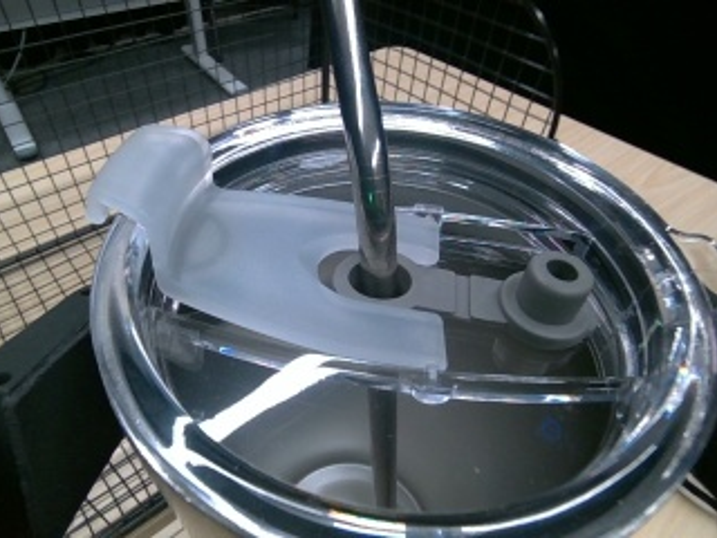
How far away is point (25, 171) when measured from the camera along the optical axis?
0.388 m

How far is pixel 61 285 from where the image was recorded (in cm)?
30.5

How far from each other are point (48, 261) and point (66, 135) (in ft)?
4.951

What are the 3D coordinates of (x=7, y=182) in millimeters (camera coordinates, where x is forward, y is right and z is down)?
(378, -284, -70)

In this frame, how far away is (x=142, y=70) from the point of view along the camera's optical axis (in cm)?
189.1

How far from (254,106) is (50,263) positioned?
0.254 metres

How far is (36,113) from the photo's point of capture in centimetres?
164.9

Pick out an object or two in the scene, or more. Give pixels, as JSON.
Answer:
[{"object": "metal straw", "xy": [361, 124]}, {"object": "clear lid", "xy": [487, 225]}]

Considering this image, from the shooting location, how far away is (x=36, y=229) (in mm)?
343

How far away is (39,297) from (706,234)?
0.482 metres

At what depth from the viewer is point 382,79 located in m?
0.543

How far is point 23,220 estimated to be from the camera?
0.348 m

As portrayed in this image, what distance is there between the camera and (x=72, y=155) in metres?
0.410

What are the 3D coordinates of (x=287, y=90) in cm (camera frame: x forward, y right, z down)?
(51.5, -7.6, -19.0)

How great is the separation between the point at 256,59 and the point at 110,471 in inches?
77.84
